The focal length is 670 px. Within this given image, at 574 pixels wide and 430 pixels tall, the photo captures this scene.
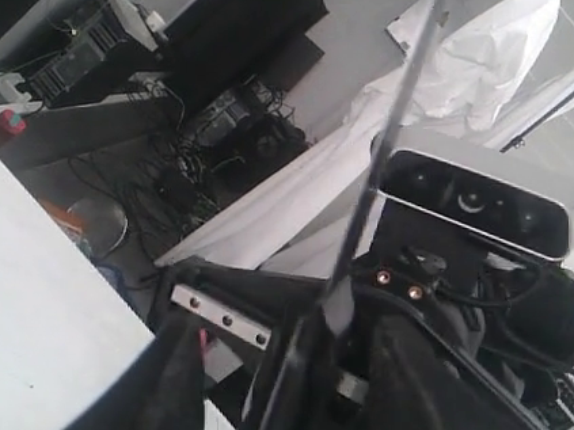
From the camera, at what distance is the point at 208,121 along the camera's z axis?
11.584 ft

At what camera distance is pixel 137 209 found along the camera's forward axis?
8.607 feet

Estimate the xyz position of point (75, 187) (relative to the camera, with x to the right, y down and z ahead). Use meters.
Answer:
(-0.739, -0.095, 2.332)

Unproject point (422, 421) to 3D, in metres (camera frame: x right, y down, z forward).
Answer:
(0.020, 0.030, 0.098)

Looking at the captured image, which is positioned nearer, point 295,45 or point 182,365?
point 182,365

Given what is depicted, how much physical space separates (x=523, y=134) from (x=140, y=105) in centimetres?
186.3

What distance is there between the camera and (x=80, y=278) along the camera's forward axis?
73.0 cm

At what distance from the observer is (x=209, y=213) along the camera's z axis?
3.200m

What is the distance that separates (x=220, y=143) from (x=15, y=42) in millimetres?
1395

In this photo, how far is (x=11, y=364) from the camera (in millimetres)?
569

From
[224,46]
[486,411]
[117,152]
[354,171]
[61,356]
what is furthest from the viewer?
[224,46]

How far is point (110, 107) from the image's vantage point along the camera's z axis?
294.3 centimetres

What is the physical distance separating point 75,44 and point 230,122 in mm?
1298

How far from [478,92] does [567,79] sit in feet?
1.032

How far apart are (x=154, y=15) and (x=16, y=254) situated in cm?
203.5

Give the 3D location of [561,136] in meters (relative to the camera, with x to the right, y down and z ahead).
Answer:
(1.415, -0.408, 3.470)

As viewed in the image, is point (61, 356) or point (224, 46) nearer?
point (61, 356)

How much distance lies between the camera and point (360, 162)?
7.391 ft

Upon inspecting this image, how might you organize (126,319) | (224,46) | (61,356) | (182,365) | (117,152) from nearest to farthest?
(182,365) < (61,356) < (126,319) < (117,152) < (224,46)

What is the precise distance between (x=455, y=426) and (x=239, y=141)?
3.511 metres

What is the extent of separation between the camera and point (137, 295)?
7.233 feet

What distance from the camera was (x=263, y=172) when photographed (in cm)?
356.1

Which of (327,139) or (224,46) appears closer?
(327,139)
